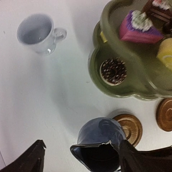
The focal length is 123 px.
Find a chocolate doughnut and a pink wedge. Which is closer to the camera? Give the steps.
Chocolate doughnut: at (113, 70), depth ≈ 29.0 cm
Pink wedge: at (138, 30), depth ≈ 16.0 cm
Depths: 16.0 < 29.0
Closer to the camera: pink wedge
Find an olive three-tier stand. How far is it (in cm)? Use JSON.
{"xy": [115, 89], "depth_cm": 31.1}
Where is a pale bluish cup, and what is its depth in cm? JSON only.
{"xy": [38, 32], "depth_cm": 28.4}
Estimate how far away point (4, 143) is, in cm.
29.0
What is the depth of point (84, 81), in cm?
31.9
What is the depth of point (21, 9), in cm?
34.8
